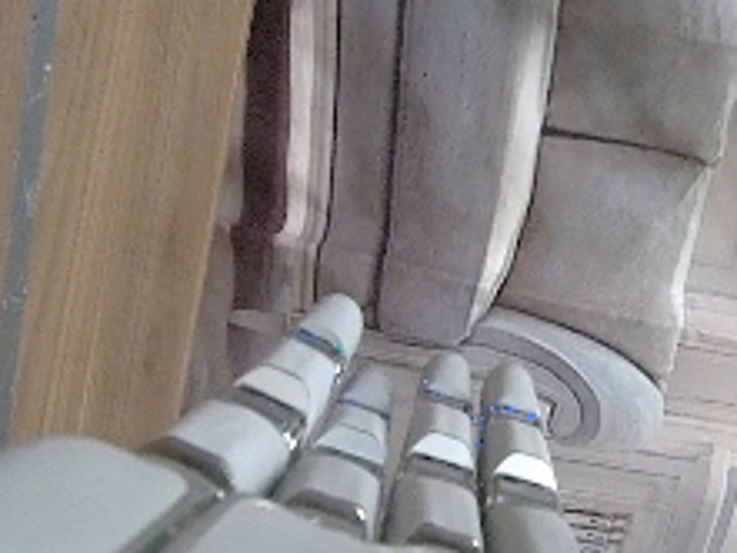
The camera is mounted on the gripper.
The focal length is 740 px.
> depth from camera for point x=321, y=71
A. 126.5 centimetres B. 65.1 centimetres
B. 65.1 centimetres
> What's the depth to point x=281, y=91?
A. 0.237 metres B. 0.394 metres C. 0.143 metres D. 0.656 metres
D. 0.656 metres
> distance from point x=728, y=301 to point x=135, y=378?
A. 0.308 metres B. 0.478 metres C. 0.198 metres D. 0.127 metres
B. 0.478 metres
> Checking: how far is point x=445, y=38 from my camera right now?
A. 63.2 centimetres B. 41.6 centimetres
A. 63.2 centimetres
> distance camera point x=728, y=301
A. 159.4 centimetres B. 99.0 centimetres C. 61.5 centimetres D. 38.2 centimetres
C. 61.5 centimetres
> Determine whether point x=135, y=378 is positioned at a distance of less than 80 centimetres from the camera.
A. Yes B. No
A. Yes
